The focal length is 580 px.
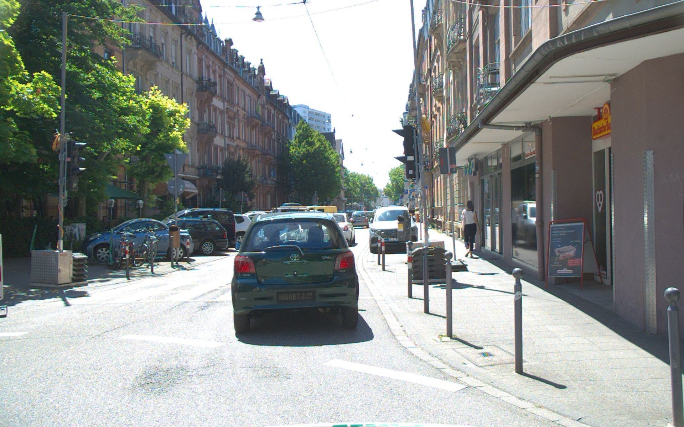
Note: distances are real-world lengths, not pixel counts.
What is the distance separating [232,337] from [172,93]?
4316cm

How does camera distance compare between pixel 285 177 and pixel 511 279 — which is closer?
pixel 511 279

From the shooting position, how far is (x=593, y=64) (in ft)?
22.0

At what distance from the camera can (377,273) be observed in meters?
14.0

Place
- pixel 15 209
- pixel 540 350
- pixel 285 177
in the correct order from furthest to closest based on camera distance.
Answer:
1. pixel 285 177
2. pixel 15 209
3. pixel 540 350

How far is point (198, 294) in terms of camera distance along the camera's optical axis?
37.5ft

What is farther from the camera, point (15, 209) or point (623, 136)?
point (15, 209)

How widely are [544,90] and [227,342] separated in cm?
541

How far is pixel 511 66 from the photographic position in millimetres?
7208

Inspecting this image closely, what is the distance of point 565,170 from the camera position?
10792 millimetres

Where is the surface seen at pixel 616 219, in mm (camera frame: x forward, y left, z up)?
(7036, -3289, -108)

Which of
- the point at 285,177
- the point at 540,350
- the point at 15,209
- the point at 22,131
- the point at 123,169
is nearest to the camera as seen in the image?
the point at 540,350

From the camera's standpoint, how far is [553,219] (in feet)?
35.4

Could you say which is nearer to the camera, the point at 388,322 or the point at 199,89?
the point at 388,322

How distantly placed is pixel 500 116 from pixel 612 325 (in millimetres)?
4599

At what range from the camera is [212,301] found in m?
10.4

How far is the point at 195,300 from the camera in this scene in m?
10.5

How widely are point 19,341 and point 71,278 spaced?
6.75 meters

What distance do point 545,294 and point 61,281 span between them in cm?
1065

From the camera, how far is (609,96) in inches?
296

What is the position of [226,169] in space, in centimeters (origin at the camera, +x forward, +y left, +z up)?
(5166, 1087, 349)

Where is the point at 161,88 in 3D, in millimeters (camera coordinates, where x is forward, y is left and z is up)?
(45303, 14690, 9162)

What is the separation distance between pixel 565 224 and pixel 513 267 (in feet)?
7.84
